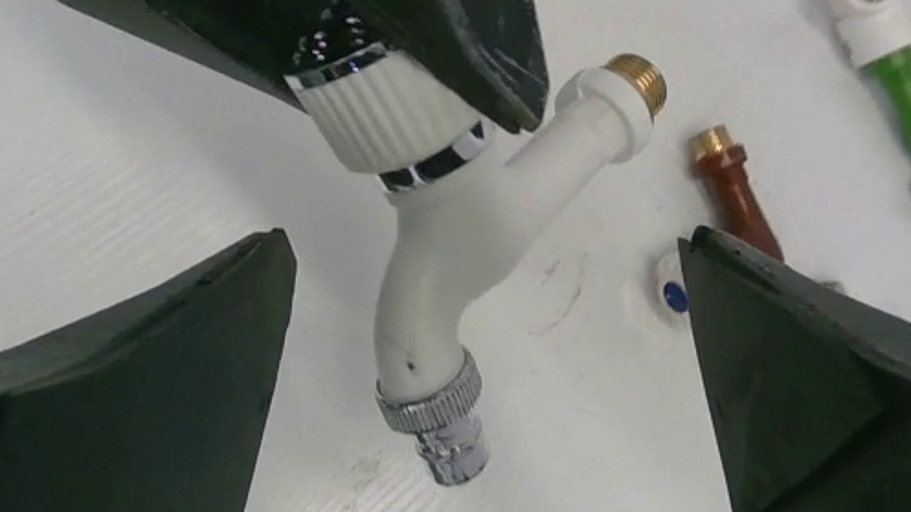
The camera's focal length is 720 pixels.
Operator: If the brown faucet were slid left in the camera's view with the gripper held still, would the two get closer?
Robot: yes
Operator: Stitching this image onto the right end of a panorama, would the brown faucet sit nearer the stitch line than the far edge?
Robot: no
